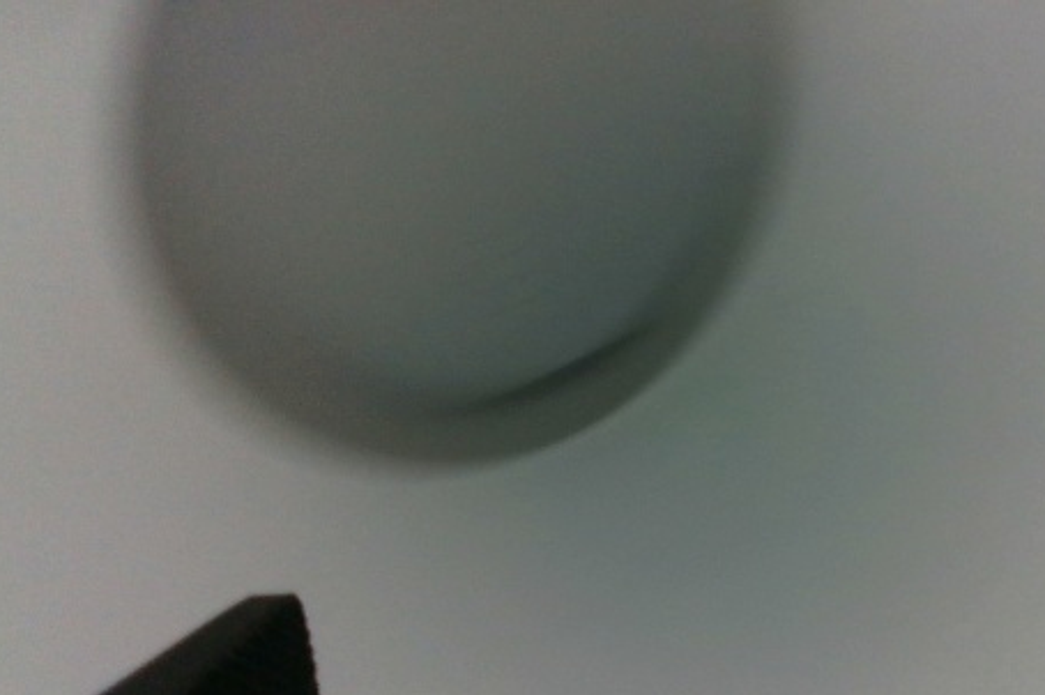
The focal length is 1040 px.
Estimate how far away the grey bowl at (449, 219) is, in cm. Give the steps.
True span ≈ 18.3 cm
Edges: (150, 232), (749, 232)
Span in pixels = 749 - 150 = 599 px
Depth = focal length * true span / span in pixels = 1040 * 18.3 / 599 = 31.8 cm
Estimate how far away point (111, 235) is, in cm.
32.3
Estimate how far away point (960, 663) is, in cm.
30.3
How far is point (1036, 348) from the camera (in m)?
0.297
